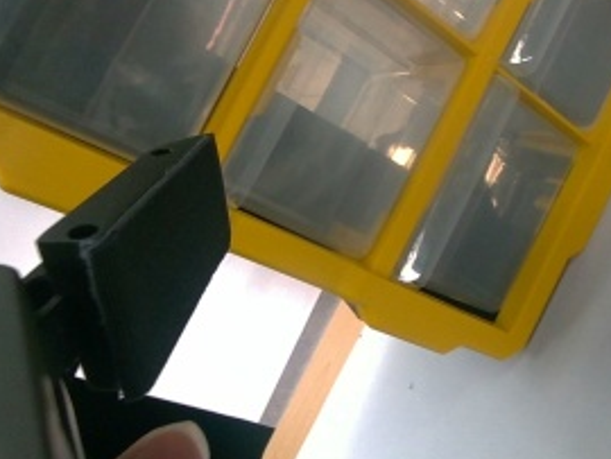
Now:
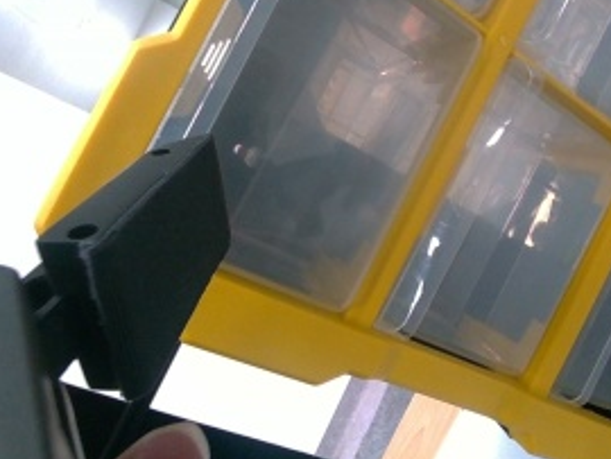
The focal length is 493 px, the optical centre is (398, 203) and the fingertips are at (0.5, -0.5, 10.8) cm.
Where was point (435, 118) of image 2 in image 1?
[261, 3]
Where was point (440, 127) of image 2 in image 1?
[267, 12]
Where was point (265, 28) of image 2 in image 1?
out of view
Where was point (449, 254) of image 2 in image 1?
[278, 137]
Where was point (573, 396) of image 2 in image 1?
[415, 279]
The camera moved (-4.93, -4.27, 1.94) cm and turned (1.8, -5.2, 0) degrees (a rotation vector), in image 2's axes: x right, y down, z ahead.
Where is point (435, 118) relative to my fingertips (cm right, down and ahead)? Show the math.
In image 1: (261, 3)
Lens distortion: small
Corrected for the turn = (261, 3) rotated by (-1.8, 5.2, 0) degrees = (309, 25)
Disparity in x = 309 - 435 = -126 px
Pixels from centre = 309 - 398 = -89 px
Depth = (focal length · move right - pixels from centre · move ahead) / disparity = (493 · (-4.93) - (-89) · 1.94) / (-126) = (-2430.49 - (-172.66)) / (-126) = -2257.83 / (-126) = 17.9 cm
Right of the camera = (x - centre x) · depth / focal length = (435 - 398) · 17.9 / 493 = 1.3 cm
Down from the camera = (y - centre y) · depth / focal length = (118 - 203) · 17.9 / 493 = -3.1 cm
From the fingertips = (right, down, depth) - fingertips = (1.3, -3.1, 17.9) - (0.5, -0.5, 10.8) = (0.8, -2.6, 7.1) cm
Between the fingers? no
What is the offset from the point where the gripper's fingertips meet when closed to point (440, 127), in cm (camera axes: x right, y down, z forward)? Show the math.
In image 1: (267, 12)
Lens distortion: small
Corrected for the turn = (267, 12) rotated by (-1.8, 5.2, 0) degrees = (315, 33)
Disparity in x = 315 - 440 = -125 px
Pixels from centre = 315 - 398 = -83 px
Depth = (focal length · move right - pixels from centre · move ahead) / disparity = (493 · (-4.93) - (-83) · 1.94) / (-125) = (-2430.49 - (-161.02)) / (-125) = -2269.47 / (-125) = 18.2 cm
Right of the camera = (x - centre x) · depth / focal length = (440 - 398) · 18.2 / 493 = 1.6 cm
Down from the camera = (y - centre y) · depth / focal length = (127 - 203) · 18.2 / 493 = -2.8 cm
From the fingertips = (right, down, depth) - fingertips = (1.6, -2.8, 18.2) - (0.5, -0.5, 10.8) = (1.1, -2.3, 7.4) cm
Between the fingers? no
